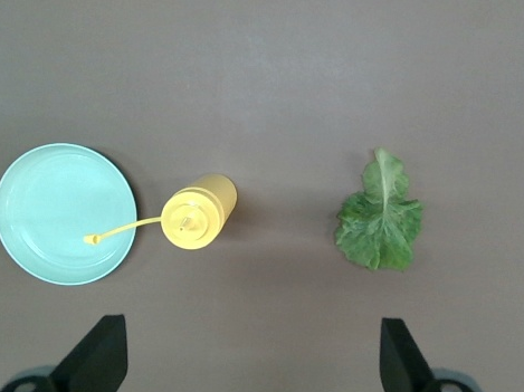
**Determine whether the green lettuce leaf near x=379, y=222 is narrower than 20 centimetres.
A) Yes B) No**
A)

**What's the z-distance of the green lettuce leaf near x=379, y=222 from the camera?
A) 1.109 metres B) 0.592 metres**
B)

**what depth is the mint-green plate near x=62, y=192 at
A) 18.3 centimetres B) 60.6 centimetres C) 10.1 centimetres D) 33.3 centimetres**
B)

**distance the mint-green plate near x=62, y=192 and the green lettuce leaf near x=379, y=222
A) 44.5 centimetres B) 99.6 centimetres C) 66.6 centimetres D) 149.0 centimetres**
A)

